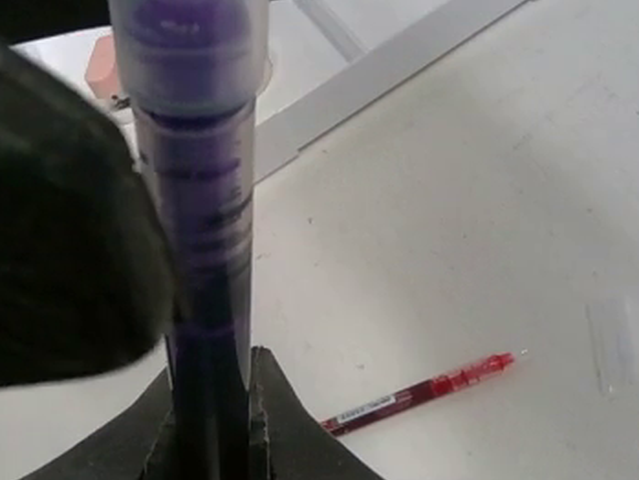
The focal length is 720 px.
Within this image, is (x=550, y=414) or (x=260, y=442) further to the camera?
(x=550, y=414)

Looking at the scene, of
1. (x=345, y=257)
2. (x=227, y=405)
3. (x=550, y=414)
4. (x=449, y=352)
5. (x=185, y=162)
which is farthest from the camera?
(x=345, y=257)

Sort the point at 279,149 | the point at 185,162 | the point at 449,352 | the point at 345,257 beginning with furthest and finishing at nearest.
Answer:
the point at 279,149
the point at 345,257
the point at 449,352
the point at 185,162

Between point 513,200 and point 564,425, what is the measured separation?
0.121m

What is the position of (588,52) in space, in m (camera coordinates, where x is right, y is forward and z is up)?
(0.149, 0.419, 0.104)

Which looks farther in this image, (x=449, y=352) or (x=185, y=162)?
(x=449, y=352)

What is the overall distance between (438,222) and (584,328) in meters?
0.093

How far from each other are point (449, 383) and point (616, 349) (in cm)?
7.6

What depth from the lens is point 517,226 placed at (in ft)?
1.243

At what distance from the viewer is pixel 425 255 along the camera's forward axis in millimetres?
385

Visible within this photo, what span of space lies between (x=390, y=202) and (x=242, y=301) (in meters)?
0.336

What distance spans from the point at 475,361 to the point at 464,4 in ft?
0.676

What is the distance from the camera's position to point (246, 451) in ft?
0.320

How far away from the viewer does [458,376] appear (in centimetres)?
34.4

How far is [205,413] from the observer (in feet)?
0.292

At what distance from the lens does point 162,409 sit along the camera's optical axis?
0.345 ft

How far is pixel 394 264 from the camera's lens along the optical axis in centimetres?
38.8

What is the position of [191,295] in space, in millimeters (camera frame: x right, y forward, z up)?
(-14, 75, -6)

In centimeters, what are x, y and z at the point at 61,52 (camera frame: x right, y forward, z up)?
(-20.2, 55.4, 14.7)

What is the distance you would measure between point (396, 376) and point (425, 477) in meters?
0.051

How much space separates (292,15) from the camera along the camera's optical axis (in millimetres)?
495

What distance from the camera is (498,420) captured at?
0.334 meters

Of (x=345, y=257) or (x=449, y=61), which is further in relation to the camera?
(x=449, y=61)
